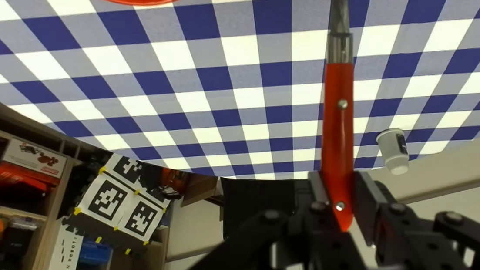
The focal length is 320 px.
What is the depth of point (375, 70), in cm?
41.6
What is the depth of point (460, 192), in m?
1.672
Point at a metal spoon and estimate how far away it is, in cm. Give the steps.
Location: (338, 109)
Edges: (323, 115), (353, 115)
Apparent size = 353 - 323 = 30 px
Real size: about 1.4 cm
Depth = focal length * real size / apparent size = 320 * 1.4 / 30 = 14.9 cm
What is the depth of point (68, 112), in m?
0.466
